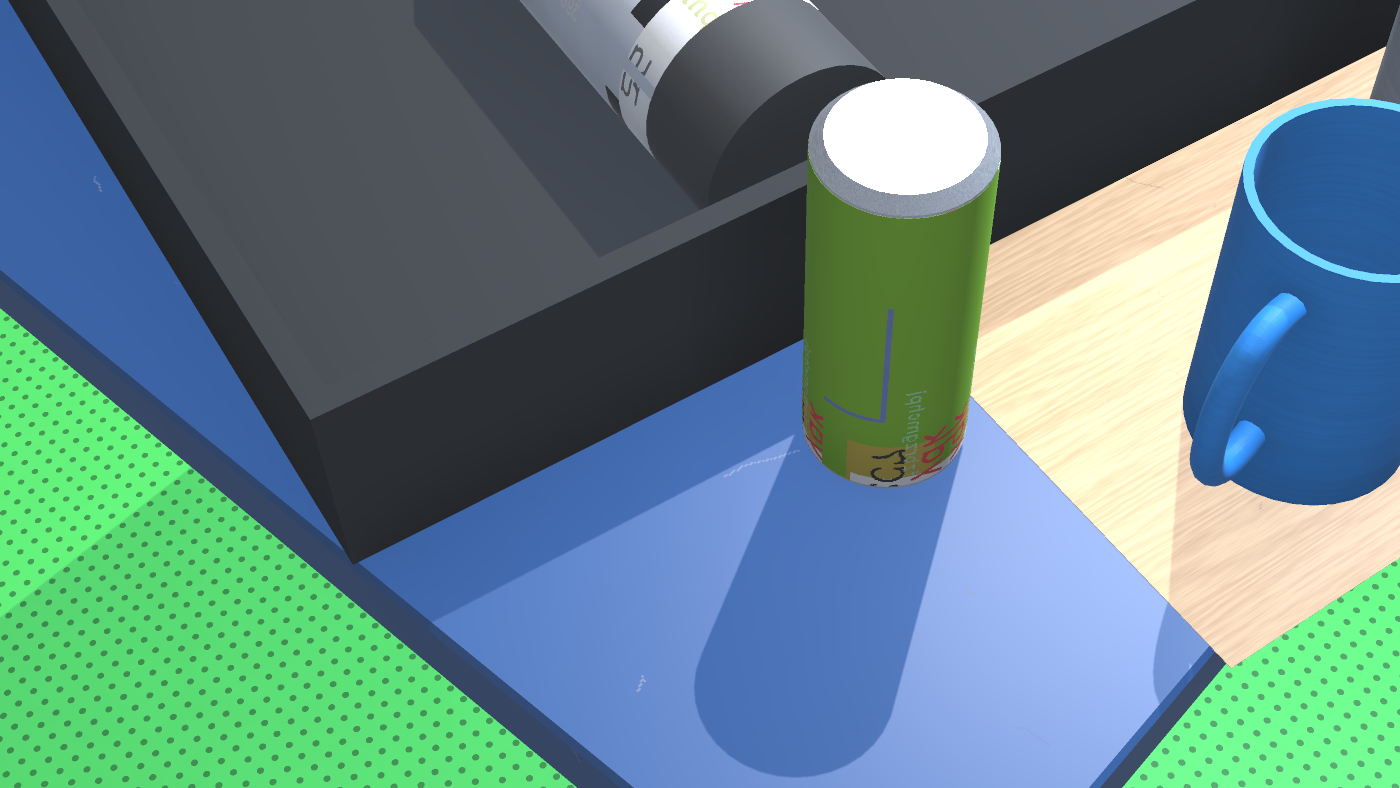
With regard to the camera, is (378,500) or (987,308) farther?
(987,308)

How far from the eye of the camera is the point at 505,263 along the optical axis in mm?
703

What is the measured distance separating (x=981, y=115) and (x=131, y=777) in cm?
107.4

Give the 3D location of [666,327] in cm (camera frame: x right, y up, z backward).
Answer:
(-1.1, 2.1, -63.5)

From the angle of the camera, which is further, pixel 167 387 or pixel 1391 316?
pixel 167 387

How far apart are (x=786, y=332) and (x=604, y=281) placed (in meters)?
0.093

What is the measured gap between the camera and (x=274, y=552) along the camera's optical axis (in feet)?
5.131

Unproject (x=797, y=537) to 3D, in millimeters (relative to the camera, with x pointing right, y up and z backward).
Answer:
(31, -45, -633)

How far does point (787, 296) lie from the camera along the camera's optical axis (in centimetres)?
66.0

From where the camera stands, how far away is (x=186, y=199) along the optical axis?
2.056 feet

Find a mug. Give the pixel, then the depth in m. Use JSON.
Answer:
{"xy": [1305, 313], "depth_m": 0.571}

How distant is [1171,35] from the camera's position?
0.678 meters

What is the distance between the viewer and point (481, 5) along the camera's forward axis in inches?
30.97

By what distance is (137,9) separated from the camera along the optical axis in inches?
31.12

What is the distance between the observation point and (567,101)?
0.752 metres

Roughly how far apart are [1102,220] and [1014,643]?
17.8cm

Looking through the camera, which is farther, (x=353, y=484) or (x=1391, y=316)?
(x=353, y=484)

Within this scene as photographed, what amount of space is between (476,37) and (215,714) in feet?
2.752
